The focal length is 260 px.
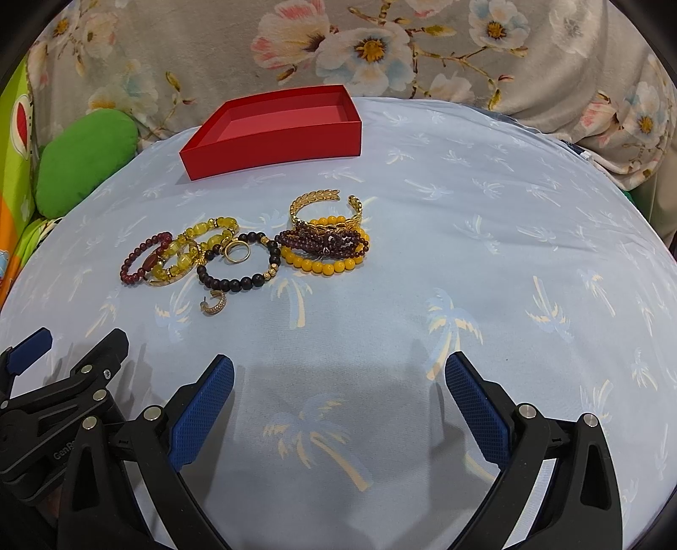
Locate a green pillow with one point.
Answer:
[85,156]

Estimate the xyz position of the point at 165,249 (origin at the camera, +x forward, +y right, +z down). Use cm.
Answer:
(19.3, -15.4, -3.0)

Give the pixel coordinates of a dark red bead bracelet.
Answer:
[131,262]

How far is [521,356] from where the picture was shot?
0.124 m

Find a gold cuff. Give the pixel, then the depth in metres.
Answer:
(326, 203), 0.228 metres

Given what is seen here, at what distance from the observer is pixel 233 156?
0.286 meters

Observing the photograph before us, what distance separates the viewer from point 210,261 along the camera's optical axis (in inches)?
7.42

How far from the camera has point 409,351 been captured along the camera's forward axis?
0.133 metres

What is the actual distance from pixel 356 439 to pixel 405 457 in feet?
0.080

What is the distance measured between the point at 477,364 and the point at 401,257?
89mm

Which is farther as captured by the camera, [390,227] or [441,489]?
[390,227]

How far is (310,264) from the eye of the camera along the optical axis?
172mm

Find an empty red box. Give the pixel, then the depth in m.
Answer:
(275, 130), 0.266 m

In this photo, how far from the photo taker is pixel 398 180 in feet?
0.851

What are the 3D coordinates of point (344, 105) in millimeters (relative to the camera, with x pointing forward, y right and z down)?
(413, 8, -338)

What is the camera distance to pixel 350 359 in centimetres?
13.2

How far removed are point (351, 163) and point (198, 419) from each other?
30.0cm

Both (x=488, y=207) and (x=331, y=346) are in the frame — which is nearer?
(x=331, y=346)

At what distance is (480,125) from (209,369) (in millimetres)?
567

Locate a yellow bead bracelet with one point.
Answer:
(203,230)

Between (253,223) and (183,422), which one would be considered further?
(253,223)

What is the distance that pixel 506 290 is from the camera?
15.6cm

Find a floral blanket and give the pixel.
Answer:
(380, 46)
